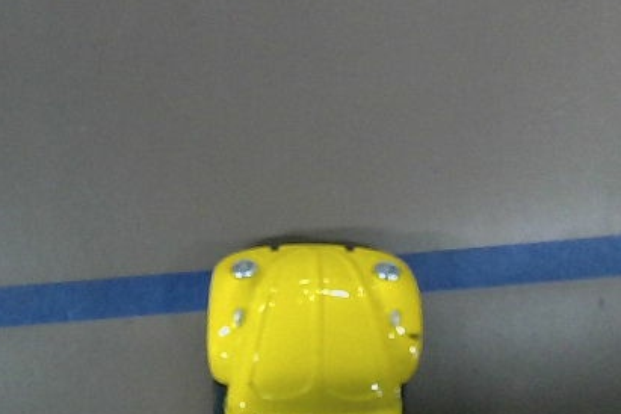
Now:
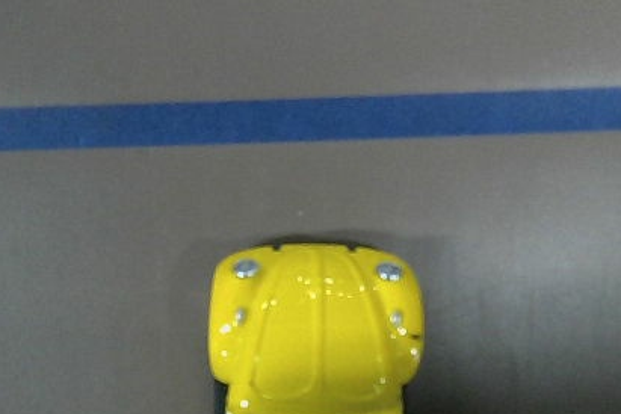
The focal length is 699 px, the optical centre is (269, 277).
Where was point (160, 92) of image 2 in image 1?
[144, 265]
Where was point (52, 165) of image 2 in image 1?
[43, 338]
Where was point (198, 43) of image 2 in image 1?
[178, 217]
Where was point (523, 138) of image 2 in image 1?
[496, 290]
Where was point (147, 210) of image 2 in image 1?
[137, 376]
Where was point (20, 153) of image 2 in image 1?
[12, 329]
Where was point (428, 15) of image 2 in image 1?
[398, 181]
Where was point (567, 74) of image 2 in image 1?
[535, 229]
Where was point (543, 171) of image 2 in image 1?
[517, 320]
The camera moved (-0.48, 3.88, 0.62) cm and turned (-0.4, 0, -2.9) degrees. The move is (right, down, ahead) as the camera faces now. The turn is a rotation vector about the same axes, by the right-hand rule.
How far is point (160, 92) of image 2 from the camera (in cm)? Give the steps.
In image 1: (144, 265)
Lens distortion: small
With the camera's turn undone = (144, 265) rotated by (0.4, 0, 2.9) degrees = (145, 254)
Shift in y = 254 - 92 = 162 px
Pixels from centre = 254 - 277 = -23 px
Depth = (focal length * move down - pixels from centre * move ahead) / shift = (699 * 3.88 - (-23) * 0.62) / 162 = (2712.12 - (-14.26)) / 162 = 2726.38 / 162 = 16.8 cm
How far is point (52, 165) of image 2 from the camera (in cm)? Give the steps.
In image 1: (43, 338)
Lens distortion: small
With the camera's turn undone = (43, 338) rotated by (0.4, 0, 2.9) degrees = (40, 322)
Shift in y = 322 - 165 = 157 px
Pixels from centre = 322 - 277 = 45 px
Depth = (focal length * move down - pixels from centre * move ahead) / shift = (699 * 3.88 - 45 * 0.62) / 157 = (2712.12 - 27.9) / 157 = 2684.22 / 157 = 17.1 cm
